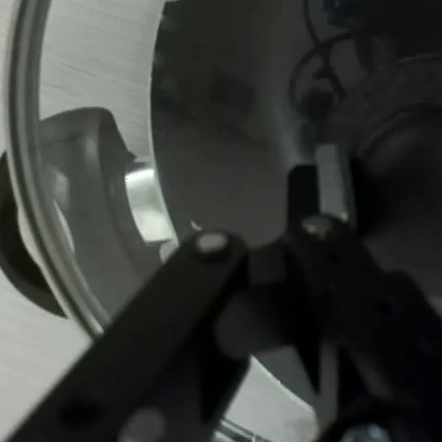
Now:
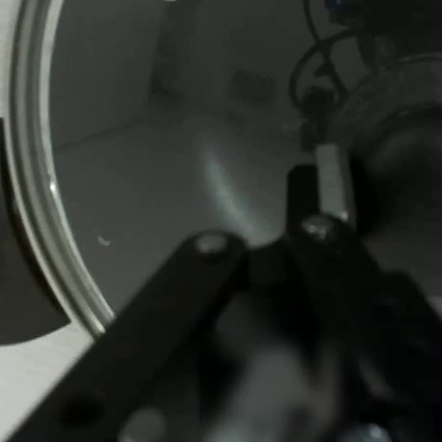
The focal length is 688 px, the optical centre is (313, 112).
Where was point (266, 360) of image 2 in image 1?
moved
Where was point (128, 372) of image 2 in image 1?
on the gripper
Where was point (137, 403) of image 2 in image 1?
on the gripper
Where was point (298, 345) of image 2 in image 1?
on the gripper
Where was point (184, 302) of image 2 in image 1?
on the gripper
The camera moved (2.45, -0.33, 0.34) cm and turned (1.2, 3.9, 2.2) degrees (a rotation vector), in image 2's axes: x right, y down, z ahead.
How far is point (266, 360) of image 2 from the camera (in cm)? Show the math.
Same point in image 1: it moved, so can't triangulate
Depth ≈ 11.7 cm
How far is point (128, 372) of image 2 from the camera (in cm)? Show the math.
Same point in image 1: it moves with the camera, so can't triangulate
Depth ≈ 8.9 cm
